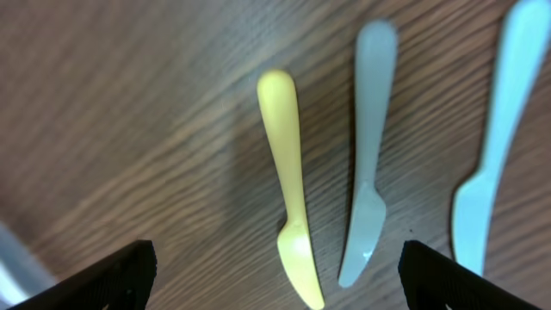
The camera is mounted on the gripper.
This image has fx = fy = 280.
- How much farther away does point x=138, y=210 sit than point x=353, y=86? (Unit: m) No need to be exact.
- Point x=138, y=210 is farther by 0.04 meters.
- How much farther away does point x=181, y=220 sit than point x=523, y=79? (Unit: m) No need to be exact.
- Point x=181, y=220 is farther by 0.05 meters.
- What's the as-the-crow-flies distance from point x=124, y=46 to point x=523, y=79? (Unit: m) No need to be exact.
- Somewhere around 0.23 meters.
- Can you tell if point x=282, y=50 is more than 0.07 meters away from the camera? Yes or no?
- yes
